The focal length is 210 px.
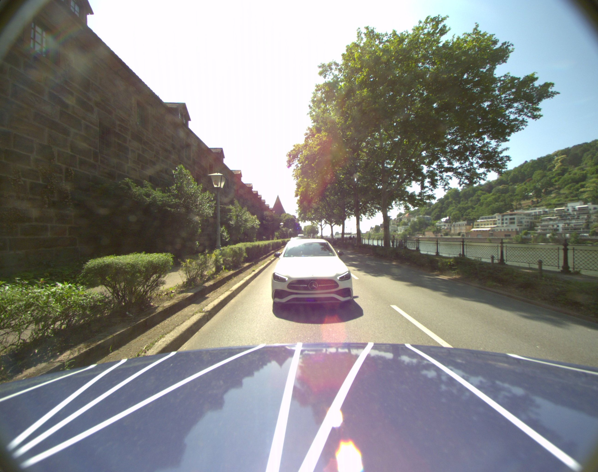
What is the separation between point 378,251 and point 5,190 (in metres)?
17.4

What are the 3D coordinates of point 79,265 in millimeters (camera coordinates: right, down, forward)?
(-6684, 826, 6368)

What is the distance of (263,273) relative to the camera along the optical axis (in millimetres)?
9588

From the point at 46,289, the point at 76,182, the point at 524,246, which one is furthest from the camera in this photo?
the point at 524,246

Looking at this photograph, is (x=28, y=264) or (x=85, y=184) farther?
(x=85, y=184)

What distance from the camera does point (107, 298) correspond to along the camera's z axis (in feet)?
10.9

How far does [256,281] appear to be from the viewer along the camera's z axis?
800 centimetres

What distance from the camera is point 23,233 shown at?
5913 millimetres

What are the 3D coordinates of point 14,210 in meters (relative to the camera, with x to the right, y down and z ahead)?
(-7.77, -0.77, 5.71)

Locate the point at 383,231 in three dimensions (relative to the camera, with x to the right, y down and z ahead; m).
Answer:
(7.90, -0.69, 19.81)

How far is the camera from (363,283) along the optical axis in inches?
287

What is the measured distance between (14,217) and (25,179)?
1132 millimetres

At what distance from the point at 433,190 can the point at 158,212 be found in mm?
24169

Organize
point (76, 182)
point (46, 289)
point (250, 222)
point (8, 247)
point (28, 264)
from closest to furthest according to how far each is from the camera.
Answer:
point (46, 289) < point (8, 247) < point (28, 264) < point (76, 182) < point (250, 222)

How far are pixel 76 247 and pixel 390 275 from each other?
11.9 m

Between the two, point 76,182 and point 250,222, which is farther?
point 250,222

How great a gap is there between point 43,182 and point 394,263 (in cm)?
1545

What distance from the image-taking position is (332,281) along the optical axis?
4.32 meters

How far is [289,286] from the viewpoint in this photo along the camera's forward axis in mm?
4210

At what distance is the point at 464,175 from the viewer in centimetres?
1776

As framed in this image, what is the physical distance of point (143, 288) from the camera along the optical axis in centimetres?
323

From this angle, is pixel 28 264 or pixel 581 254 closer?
pixel 28 264

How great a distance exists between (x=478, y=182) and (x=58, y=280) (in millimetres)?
25313
